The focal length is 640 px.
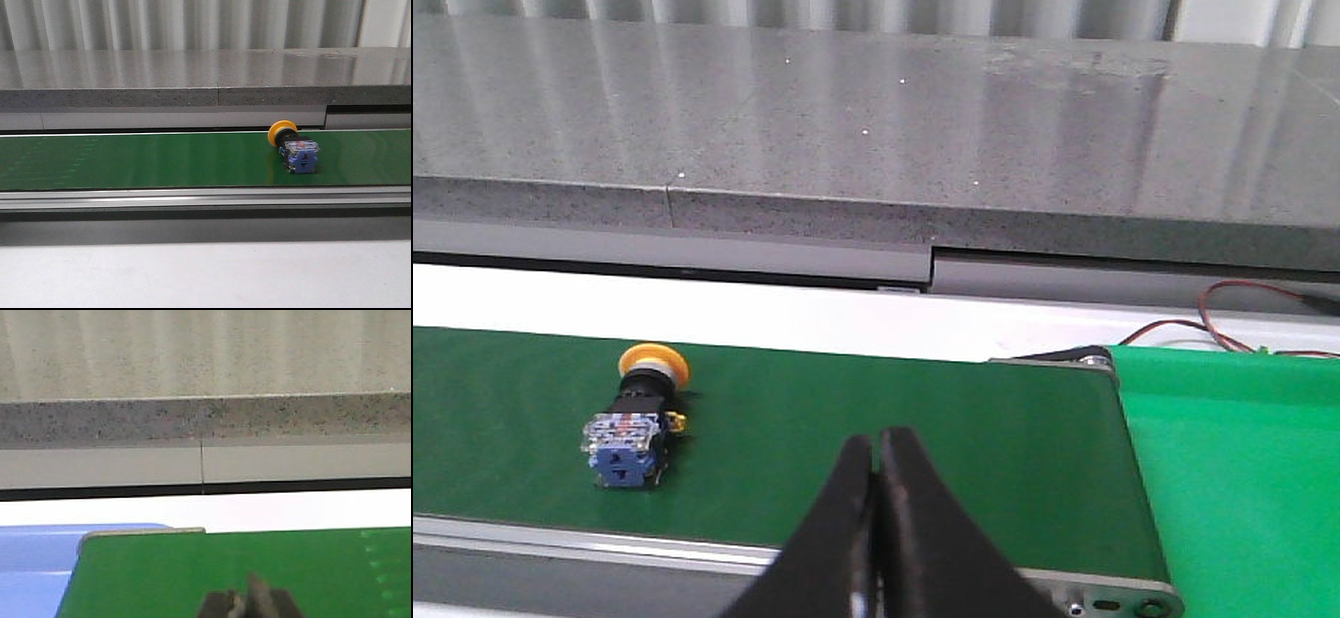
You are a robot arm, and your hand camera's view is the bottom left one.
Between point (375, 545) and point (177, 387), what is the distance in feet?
0.896

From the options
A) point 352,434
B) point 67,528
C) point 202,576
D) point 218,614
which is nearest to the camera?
point 218,614

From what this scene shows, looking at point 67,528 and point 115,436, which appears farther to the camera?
point 115,436

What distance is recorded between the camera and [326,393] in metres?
0.554

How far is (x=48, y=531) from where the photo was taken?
0.489 meters

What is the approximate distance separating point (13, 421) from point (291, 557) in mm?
315

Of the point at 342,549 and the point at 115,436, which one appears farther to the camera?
the point at 115,436

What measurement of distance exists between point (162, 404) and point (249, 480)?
4.44 inches

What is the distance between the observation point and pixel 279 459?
0.596 meters

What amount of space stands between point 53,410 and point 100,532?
0.200m

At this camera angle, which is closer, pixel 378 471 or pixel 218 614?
pixel 218 614

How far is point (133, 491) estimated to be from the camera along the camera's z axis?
615 millimetres

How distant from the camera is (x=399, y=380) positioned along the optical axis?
0.572m

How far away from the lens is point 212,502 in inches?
23.03

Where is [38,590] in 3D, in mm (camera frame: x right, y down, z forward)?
(-121, 92, 470)

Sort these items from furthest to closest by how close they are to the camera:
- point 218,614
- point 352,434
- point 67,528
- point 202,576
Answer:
point 352,434
point 67,528
point 202,576
point 218,614

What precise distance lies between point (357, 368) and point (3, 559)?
36.3cm

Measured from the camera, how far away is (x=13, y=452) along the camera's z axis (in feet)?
1.969

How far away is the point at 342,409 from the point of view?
0.559 m

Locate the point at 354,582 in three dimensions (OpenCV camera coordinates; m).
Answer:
(0.082, 0.065, 0.346)

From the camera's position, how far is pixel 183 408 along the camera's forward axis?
1.854 ft

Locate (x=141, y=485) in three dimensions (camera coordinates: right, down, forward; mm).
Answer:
(-61, 21, 613)

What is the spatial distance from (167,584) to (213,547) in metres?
0.043
